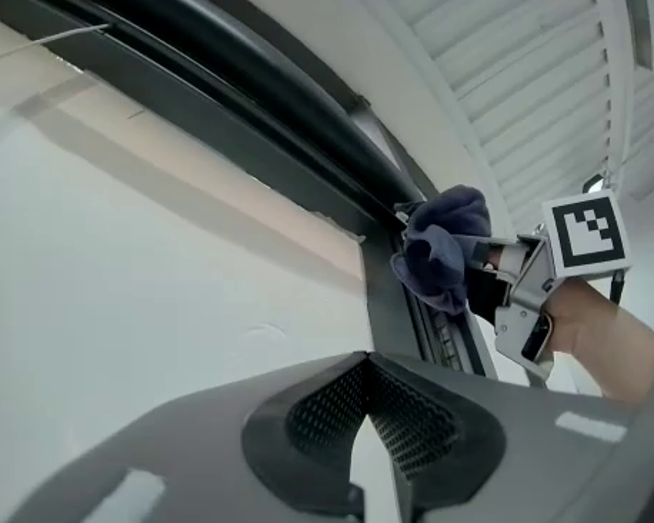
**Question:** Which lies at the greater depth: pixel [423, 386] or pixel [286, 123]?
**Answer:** Pixel [286, 123].

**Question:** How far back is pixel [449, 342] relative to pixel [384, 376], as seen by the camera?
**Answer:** Approximately 0.101 m.

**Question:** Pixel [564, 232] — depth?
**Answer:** Approximately 0.104 m.

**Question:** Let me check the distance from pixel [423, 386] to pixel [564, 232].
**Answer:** Approximately 0.163 m.

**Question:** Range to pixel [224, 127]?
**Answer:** Approximately 0.167 m.

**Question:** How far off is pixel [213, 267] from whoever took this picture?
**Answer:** Approximately 0.158 m.

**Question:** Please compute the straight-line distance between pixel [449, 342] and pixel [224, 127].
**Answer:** Approximately 0.292 m.

